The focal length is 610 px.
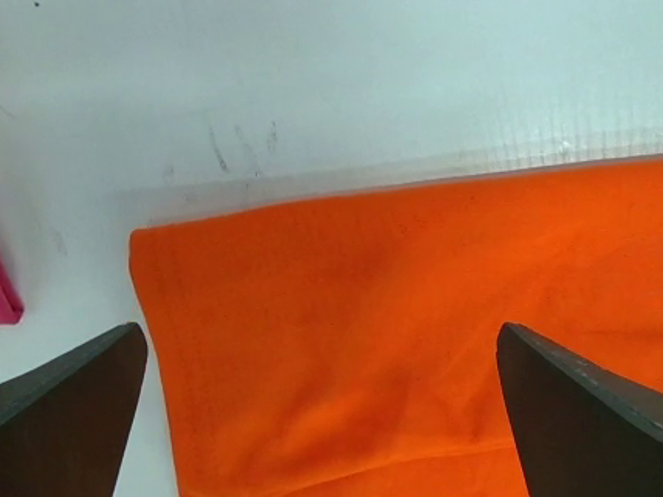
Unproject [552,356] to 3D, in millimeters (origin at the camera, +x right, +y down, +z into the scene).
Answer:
(42, 21, 116)

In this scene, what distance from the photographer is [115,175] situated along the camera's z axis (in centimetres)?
22.4

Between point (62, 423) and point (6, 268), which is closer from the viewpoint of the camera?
point (62, 423)

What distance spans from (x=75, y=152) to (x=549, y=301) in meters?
0.18

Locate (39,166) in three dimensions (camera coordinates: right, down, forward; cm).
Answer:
(-11.1, -3.1, 22.6)

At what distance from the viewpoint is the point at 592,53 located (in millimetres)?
207

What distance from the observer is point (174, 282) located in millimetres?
226

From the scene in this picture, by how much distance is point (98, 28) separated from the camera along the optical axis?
216mm

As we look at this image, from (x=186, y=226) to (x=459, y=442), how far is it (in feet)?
0.43

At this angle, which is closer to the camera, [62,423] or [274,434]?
[62,423]

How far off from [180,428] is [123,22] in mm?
154

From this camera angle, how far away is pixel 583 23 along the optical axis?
0.20 meters

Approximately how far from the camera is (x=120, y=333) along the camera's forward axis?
13.4 cm

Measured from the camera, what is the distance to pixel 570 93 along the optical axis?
20.9 cm

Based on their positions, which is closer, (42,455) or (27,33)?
(42,455)

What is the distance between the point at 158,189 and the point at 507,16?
0.14 metres

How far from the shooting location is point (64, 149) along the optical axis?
22.4cm

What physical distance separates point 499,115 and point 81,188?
15.5 cm

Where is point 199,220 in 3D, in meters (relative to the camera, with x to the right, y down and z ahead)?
(-0.050, -0.010, 0.223)

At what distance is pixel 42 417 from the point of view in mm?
94

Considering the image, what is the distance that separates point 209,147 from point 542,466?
0.16m
